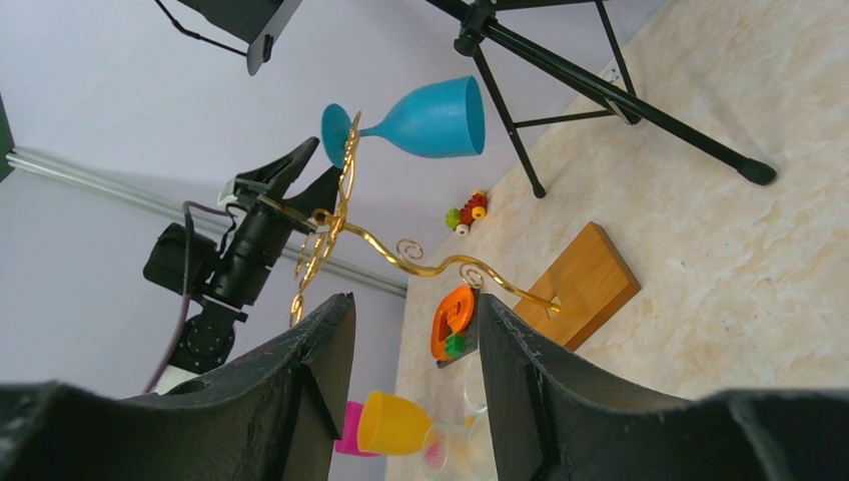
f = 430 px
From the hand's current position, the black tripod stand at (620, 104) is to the right.
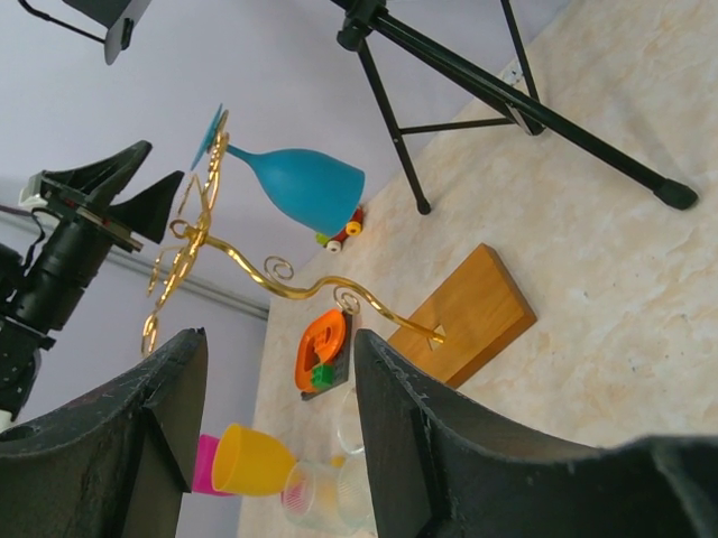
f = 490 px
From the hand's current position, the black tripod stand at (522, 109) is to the right.
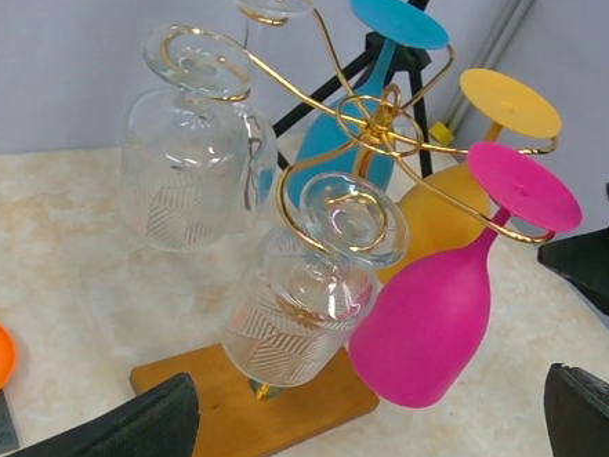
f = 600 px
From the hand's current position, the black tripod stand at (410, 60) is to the right.
